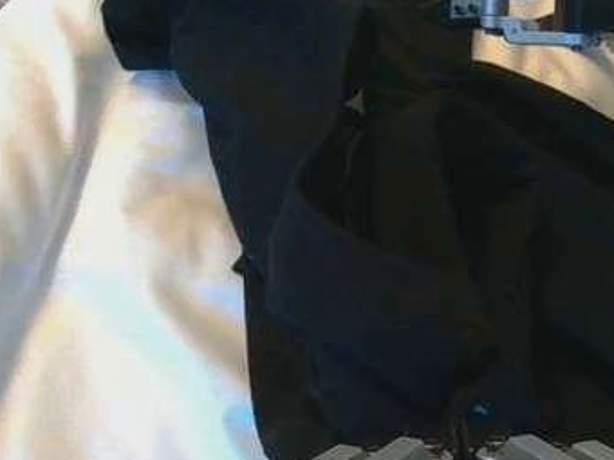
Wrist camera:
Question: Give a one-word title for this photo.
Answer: Fabric

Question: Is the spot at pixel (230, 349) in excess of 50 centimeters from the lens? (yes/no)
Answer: No.

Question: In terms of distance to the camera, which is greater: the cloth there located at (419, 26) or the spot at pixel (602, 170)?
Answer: The cloth there located at (419, 26).

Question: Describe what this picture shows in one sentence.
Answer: A dark, crumpled piece of fabric, possibly a garment, lies on a pale cloth-like surface, with gray gripper parts at the bottom edge and a metal device at the top right.

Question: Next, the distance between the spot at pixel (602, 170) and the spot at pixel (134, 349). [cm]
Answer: Roughly 25.4 centimeters.

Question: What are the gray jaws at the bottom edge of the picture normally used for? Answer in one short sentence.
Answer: They are used for gripping and holding things.

